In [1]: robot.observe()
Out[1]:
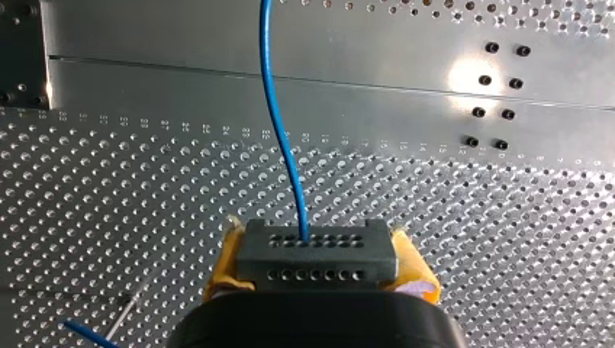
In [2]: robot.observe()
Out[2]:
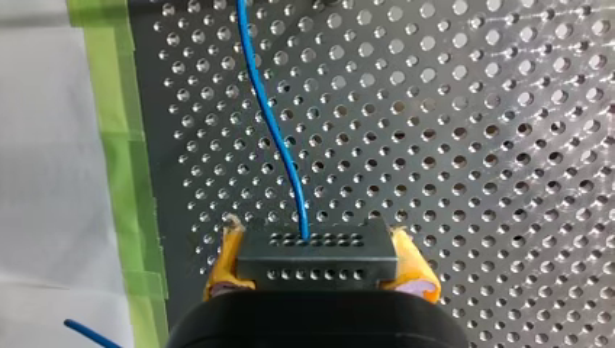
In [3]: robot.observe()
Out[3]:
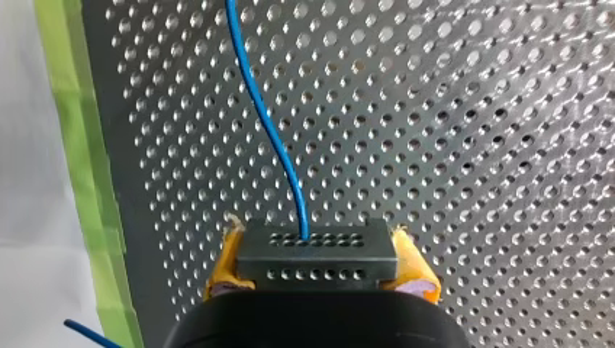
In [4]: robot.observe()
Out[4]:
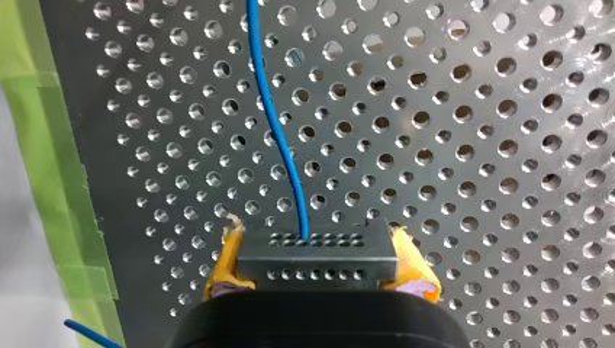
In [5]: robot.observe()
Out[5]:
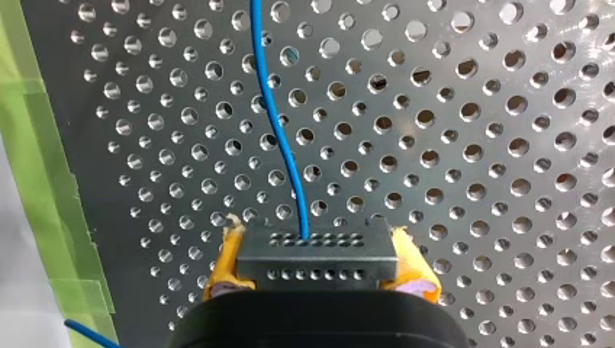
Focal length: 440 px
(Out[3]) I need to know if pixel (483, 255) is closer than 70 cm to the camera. yep
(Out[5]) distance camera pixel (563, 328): 23.6 cm
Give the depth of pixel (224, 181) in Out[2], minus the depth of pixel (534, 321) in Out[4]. 10.0 cm
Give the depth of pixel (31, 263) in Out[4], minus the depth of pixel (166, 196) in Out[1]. -14.8 cm
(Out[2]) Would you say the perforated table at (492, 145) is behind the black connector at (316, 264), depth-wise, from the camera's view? yep
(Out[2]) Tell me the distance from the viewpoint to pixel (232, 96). 32.7 cm
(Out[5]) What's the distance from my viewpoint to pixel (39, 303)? 30.4 cm
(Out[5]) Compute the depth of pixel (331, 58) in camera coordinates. 21.0 cm
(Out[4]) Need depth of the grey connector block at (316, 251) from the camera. 11.1 cm
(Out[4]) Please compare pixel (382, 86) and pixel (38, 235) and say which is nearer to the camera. pixel (382, 86)
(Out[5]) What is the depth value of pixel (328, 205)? 23.5 cm
